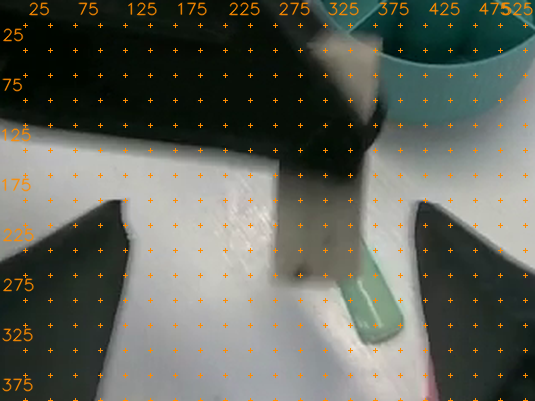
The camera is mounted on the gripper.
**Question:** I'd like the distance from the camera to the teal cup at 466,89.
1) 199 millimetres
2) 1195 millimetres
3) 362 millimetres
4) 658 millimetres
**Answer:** 3

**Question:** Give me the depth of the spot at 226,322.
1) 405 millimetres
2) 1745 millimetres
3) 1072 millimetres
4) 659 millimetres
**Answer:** 1

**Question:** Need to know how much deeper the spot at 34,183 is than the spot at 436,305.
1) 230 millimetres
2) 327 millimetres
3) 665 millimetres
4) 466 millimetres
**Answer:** 2

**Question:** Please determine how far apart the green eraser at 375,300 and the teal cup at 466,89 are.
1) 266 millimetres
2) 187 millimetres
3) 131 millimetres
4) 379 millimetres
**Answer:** 3

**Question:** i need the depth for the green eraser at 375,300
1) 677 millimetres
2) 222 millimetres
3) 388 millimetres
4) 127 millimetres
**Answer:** 3

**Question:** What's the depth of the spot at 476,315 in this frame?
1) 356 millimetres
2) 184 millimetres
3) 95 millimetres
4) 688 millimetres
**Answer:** 3

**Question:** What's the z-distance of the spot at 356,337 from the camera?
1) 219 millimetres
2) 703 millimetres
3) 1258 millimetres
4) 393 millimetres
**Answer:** 4

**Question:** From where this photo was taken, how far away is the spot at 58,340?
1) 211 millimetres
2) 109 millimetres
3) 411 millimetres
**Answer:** 2

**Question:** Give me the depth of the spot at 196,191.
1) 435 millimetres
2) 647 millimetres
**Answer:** 1

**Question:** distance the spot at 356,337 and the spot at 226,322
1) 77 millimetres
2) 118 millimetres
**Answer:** 1

